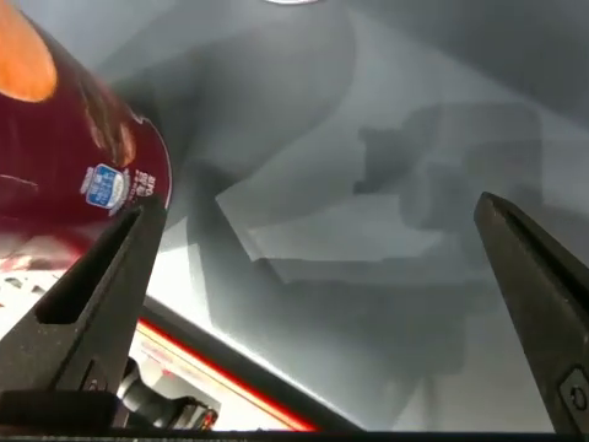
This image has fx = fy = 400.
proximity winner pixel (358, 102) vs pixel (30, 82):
pixel (30, 82)
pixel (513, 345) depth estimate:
5.6 inches
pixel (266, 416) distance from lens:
5.6 inches
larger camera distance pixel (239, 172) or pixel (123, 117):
pixel (239, 172)
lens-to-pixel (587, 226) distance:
5.8 inches
